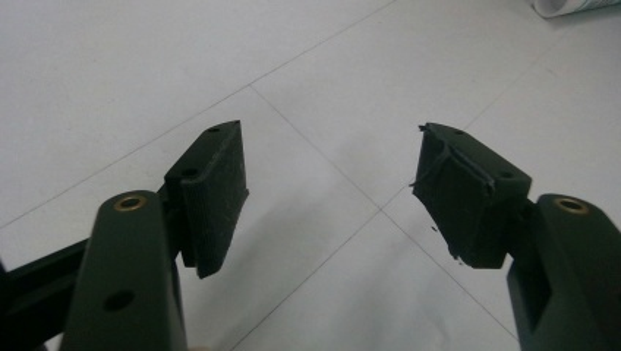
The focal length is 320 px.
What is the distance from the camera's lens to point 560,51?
0.196 m

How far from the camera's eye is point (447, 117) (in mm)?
165

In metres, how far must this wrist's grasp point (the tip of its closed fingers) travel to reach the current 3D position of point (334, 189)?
0.037

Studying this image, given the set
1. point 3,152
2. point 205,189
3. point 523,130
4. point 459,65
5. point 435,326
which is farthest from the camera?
point 459,65

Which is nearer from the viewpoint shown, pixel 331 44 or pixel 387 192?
pixel 387 192

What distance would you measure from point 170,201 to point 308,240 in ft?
0.215

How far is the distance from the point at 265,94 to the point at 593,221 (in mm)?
139

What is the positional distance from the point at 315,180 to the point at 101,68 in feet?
0.422

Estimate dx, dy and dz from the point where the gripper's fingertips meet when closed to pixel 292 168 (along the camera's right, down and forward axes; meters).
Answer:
(-0.013, 0.002, 0.038)

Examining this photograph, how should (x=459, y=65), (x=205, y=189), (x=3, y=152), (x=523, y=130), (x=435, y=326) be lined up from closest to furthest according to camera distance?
(x=205, y=189)
(x=435, y=326)
(x=3, y=152)
(x=523, y=130)
(x=459, y=65)

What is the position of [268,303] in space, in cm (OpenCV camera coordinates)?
(-1.6, 4.8, 11.8)

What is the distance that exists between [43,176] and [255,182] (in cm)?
9.1

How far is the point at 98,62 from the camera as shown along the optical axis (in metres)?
0.167

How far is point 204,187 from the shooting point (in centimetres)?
7.5

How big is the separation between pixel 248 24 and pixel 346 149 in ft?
0.336

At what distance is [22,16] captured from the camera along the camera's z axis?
0.179m

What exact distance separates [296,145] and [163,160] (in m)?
0.061

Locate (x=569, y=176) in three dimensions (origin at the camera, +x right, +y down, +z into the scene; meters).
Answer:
(0.126, 0.000, 0.154)

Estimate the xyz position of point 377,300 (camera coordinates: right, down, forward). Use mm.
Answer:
(25, 48, 121)

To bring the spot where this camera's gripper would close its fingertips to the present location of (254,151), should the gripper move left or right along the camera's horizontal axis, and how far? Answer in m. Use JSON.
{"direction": "left", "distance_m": 0.031}

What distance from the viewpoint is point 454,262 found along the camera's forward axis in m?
0.130

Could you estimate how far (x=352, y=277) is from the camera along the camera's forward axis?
0.409ft

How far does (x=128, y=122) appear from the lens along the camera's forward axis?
15.2 centimetres

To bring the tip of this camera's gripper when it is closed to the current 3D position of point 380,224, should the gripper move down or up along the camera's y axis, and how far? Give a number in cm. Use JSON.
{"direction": "down", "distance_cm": 2.6}

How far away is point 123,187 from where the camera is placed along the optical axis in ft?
0.445

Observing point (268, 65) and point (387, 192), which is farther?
point (268, 65)

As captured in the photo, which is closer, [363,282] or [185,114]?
[363,282]
